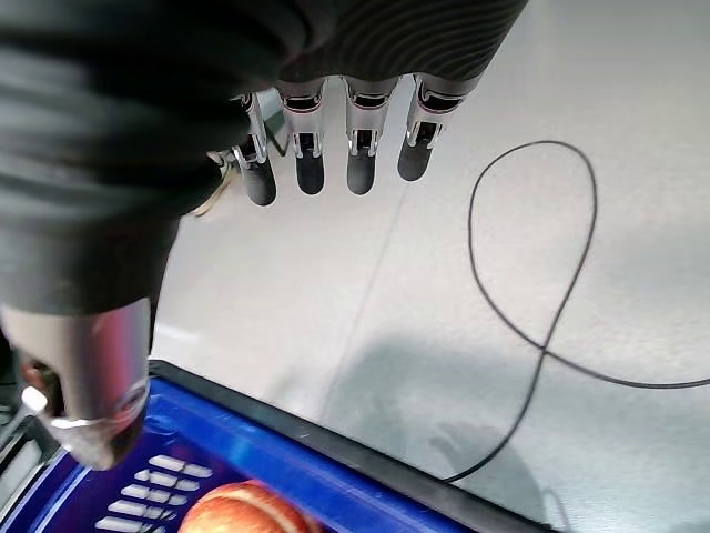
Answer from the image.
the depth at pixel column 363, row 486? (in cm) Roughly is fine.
17 cm

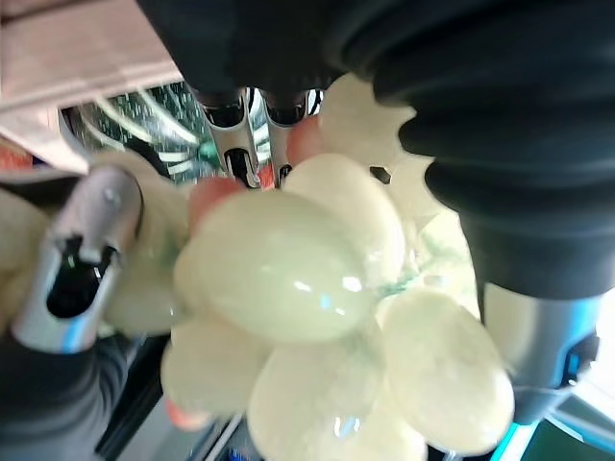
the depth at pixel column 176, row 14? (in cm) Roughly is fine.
6 cm

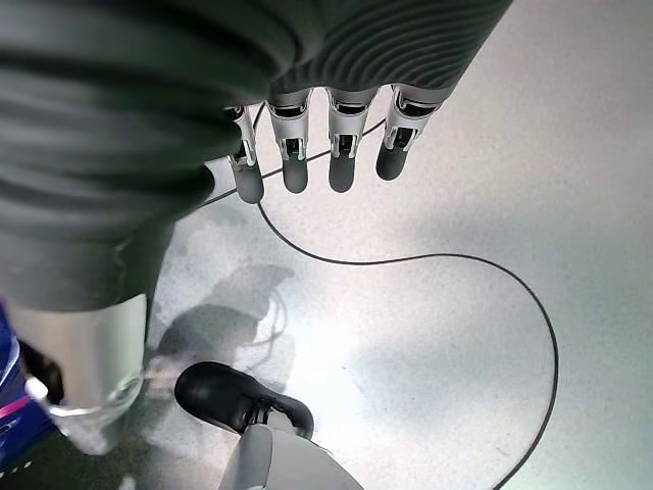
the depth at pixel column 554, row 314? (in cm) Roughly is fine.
52 cm

